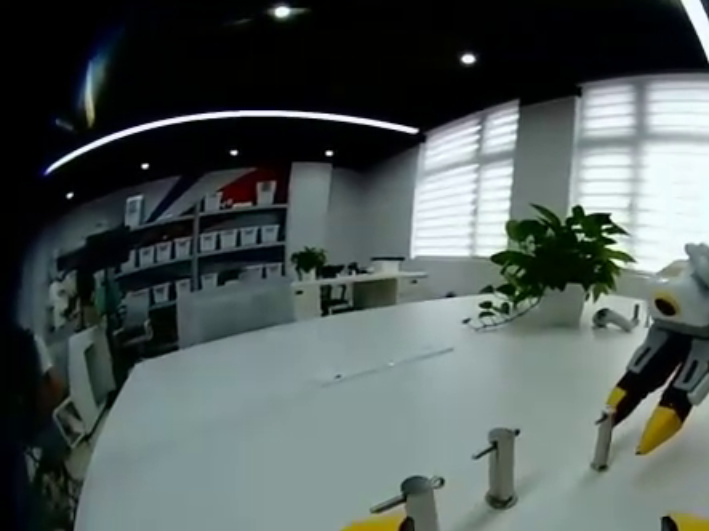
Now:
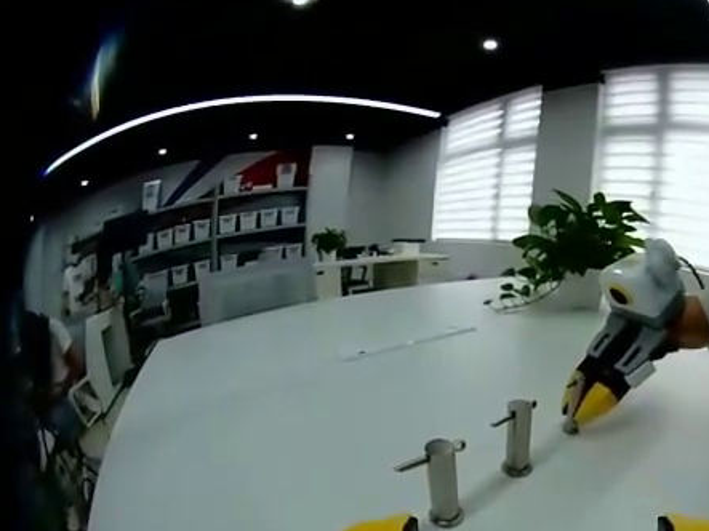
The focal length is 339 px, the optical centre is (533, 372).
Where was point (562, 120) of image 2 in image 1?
[539, 134]
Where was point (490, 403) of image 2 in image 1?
[471, 430]
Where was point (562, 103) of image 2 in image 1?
[539, 116]
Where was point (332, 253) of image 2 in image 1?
[311, 272]
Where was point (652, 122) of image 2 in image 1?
[629, 133]
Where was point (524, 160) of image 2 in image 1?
[501, 175]
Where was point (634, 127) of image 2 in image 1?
[612, 139]
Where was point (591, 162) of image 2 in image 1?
[568, 175]
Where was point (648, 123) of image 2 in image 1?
[626, 135]
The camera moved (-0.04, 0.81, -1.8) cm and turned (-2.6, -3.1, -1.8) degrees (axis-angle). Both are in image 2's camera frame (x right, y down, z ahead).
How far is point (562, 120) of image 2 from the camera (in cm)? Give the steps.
Same point in image 1: (539, 134)
Lens distortion: too large to triangulate
Depth: about 246.7 cm
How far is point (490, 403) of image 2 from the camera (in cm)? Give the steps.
Same point in image 1: (471, 430)
Lens distortion: small
With the camera's turn undone = (471, 430) rotated by (2.6, 3.1, 1.8) degrees = (489, 412)
Disparity in y = 412 - 403 = 9 px, too small to triangulate
Depth: about 39.8 cm
